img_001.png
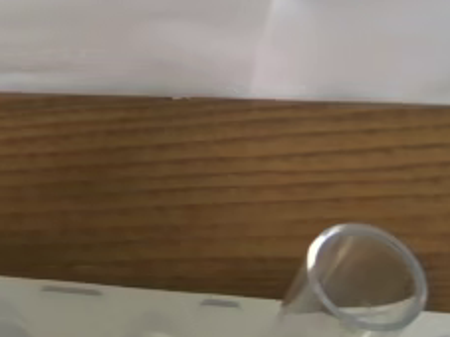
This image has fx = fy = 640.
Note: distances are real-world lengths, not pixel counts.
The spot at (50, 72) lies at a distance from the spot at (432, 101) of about 173 mm.
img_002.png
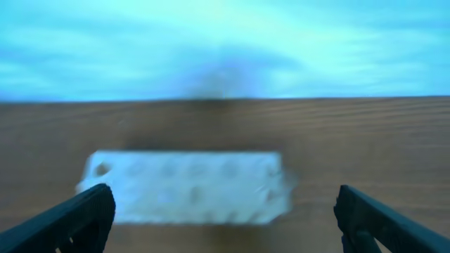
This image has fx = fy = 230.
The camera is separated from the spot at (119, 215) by 196 mm.
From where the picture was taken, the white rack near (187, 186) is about 203 mm away.
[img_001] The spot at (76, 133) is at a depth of 272 mm.
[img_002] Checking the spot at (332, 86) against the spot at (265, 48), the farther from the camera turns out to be the spot at (332, 86).
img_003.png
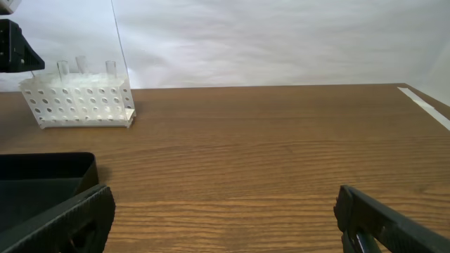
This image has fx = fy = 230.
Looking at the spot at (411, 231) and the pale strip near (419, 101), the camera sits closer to the spot at (411, 231).
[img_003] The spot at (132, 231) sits 269 mm from the camera.
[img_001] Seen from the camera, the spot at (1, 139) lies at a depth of 266 mm.
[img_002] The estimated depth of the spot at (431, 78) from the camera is 332 mm.
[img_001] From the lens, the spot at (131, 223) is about 248 mm away.
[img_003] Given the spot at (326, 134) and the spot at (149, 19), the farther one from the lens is the spot at (149, 19).
